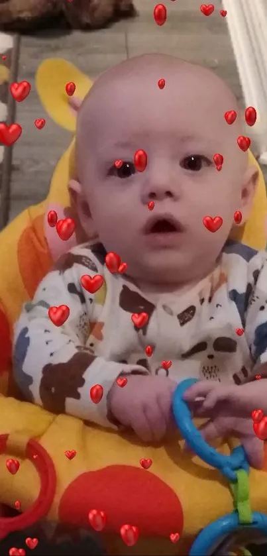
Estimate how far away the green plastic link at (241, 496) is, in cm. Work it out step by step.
Endpoints: (239, 469), (243, 524)
Physical size ≈ 4.0 cm
Apparent size = √((243 − 239)² + (524 − 469)²) = 55 px
Focal length ≈ 620 px
Distance from the camera = focal length × physical size ÷ apparent size = 620 × 4.0 ÷ 55 = 45.1 cm
